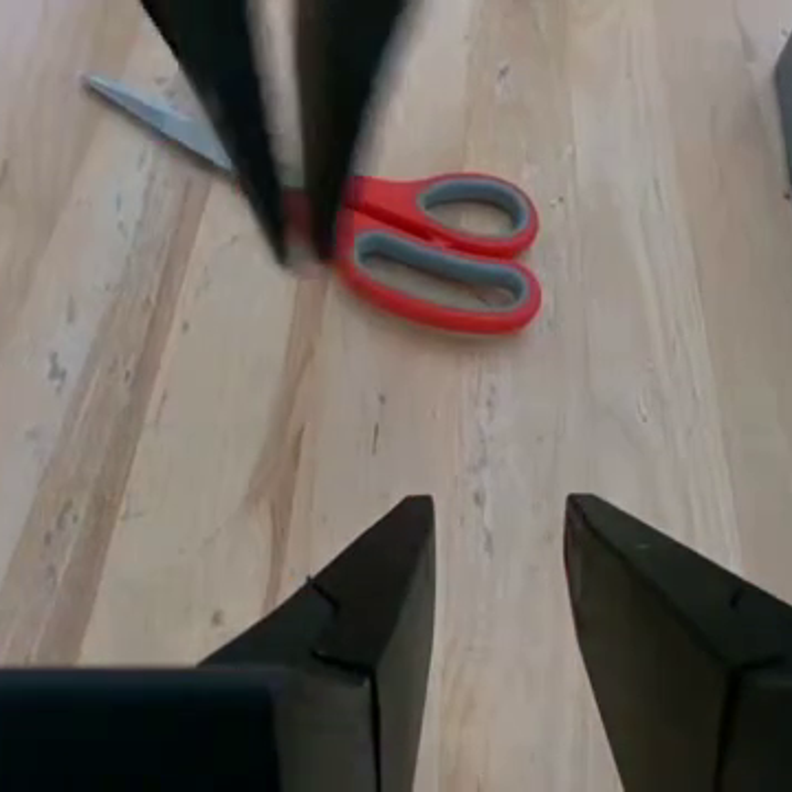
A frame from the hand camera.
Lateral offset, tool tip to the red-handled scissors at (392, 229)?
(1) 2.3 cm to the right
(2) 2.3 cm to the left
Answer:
2
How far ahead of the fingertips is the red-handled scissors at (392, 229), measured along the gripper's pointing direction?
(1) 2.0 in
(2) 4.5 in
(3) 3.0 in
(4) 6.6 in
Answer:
4
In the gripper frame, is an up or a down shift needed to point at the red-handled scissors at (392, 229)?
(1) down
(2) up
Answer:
2
